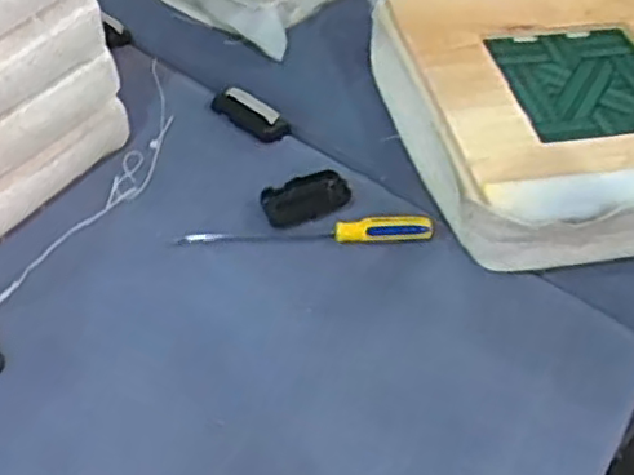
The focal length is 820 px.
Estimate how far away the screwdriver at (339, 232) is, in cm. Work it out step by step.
Edges: (183, 235), (433, 234)
Real span parallel to the image plane ≈ 29.5 cm
Span in the image = √((433 − 183)² + (235 − 234)²) = 250 px
Depth = focal length × real span / span in the image = 820 × 29.5 / 250 = 96.8 cm
